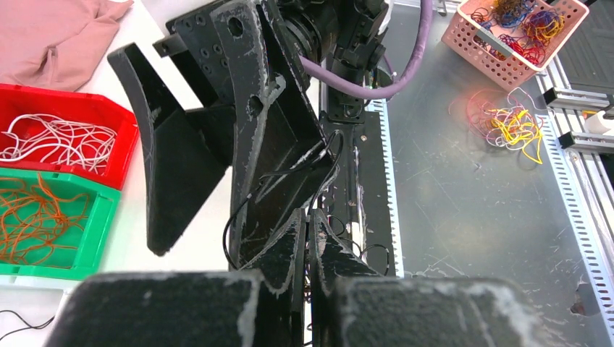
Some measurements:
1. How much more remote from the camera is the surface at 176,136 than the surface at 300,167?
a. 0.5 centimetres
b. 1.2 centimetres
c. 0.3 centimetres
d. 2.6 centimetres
d.
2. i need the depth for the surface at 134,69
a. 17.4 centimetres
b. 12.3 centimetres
a.
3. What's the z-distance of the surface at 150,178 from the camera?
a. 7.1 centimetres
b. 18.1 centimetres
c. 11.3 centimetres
b.
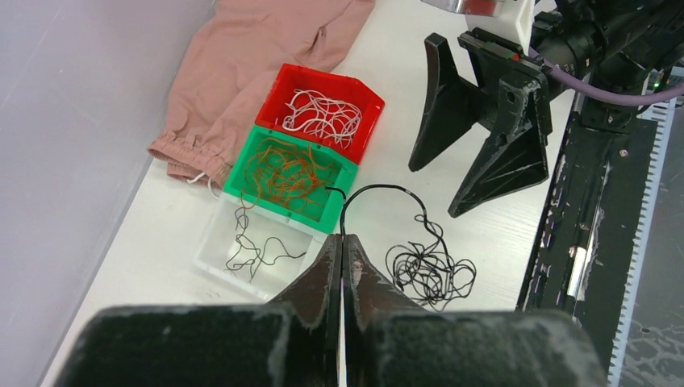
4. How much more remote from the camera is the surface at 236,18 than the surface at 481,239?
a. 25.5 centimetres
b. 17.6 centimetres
b.
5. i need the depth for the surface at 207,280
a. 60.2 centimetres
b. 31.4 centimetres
a.
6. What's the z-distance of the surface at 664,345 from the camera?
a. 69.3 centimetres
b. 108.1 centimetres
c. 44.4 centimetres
c.
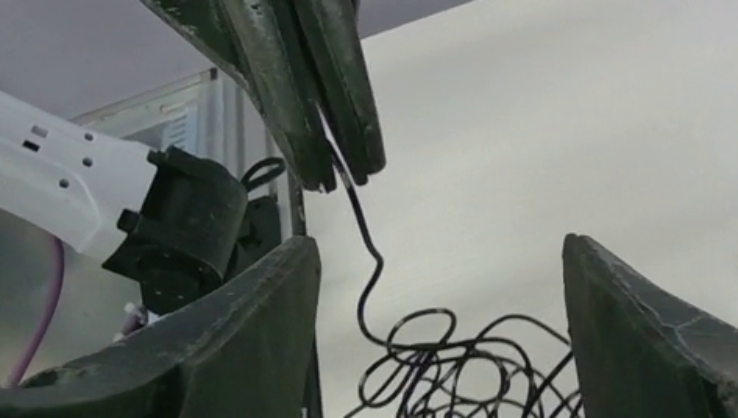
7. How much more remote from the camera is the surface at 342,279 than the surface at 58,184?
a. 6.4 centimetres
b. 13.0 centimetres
b.
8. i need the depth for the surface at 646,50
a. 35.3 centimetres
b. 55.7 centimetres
b.
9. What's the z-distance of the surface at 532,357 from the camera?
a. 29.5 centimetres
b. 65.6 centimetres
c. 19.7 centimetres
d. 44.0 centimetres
d.
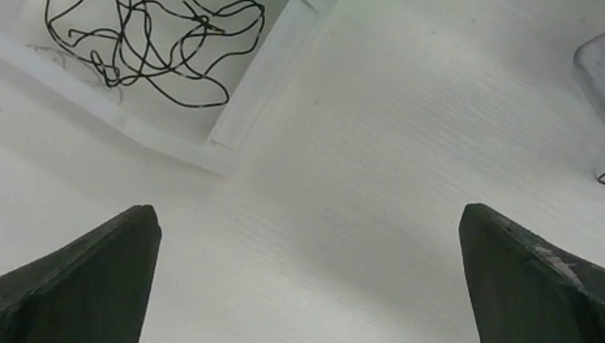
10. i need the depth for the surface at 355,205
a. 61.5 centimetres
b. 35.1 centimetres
b.
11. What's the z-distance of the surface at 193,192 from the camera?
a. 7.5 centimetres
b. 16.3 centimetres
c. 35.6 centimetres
c.
